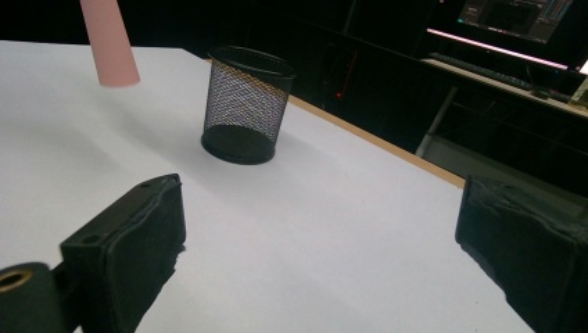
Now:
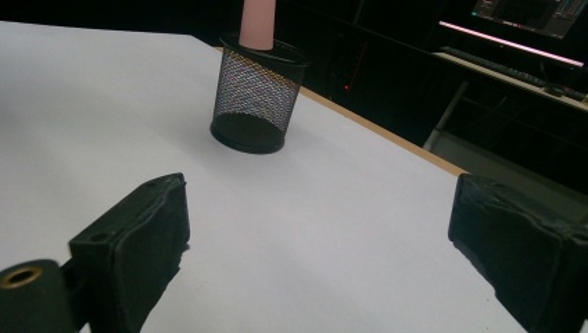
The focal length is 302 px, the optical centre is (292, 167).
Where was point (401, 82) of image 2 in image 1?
[392, 89]
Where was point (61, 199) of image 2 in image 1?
[48, 216]
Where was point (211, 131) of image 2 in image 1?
[201, 143]
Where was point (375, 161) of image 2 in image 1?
[366, 168]
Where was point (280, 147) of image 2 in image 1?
[271, 157]
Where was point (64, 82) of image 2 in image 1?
[53, 98]
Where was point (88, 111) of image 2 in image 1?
[76, 127]
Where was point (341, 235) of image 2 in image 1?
[334, 244]
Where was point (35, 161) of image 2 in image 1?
[21, 179]
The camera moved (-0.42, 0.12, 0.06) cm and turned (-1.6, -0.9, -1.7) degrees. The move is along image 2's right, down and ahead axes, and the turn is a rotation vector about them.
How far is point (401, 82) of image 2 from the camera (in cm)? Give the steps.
Match in image 1: (392, 89)
Lens distortion: small
Without the rotation = (392, 89) rotated by (1.6, 0.9, 1.7) degrees = (401, 83)
Parallax in y = 83 - 82 = 1 px, too small to triangulate
Depth ≈ 166.2 cm
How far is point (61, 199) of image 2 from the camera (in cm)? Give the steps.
Match in image 1: (48, 216)
Lens distortion: small
Without the rotation = (48, 216) rotated by (1.6, 0.9, 1.7) degrees = (55, 200)
Parallax in x = 55 - 61 = -6 px, too small to triangulate
Depth ≈ 19.4 cm
